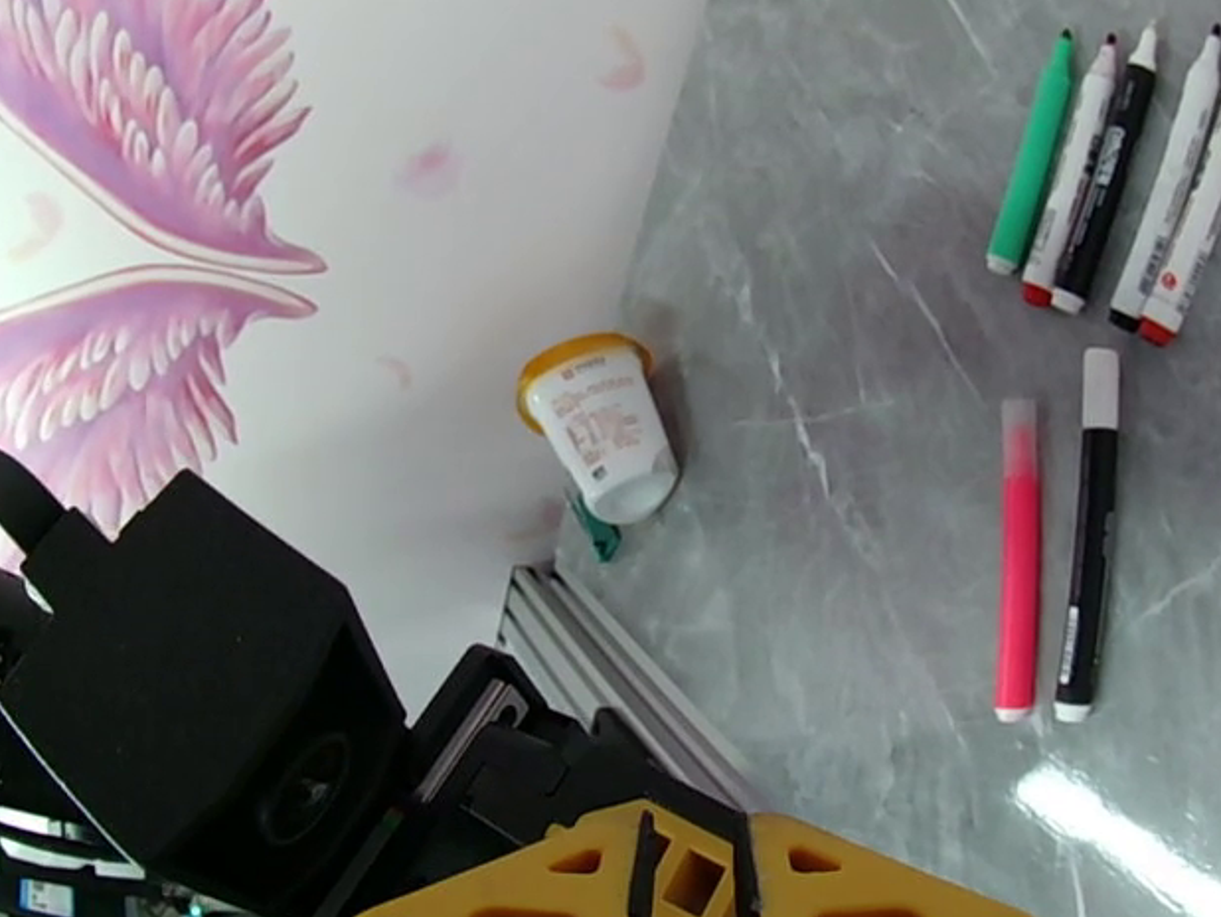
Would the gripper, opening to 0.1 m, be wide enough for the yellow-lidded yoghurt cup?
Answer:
yes
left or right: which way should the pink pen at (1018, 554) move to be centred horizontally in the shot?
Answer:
left
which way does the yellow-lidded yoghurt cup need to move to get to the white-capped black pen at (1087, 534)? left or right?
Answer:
right
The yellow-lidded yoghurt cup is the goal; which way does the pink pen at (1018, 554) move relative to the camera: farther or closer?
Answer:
farther
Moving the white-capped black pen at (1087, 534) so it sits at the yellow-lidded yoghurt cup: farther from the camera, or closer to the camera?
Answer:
farther
